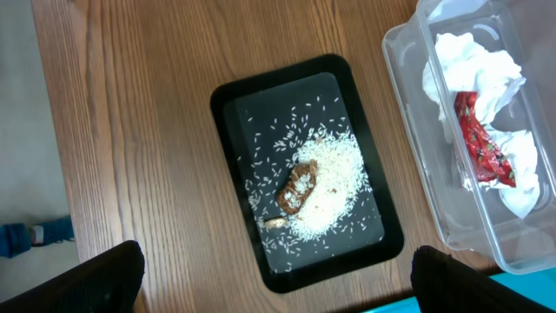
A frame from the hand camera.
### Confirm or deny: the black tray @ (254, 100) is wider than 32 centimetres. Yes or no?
No.

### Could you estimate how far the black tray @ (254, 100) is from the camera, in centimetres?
Roughly 39.5 centimetres from the viewpoint.

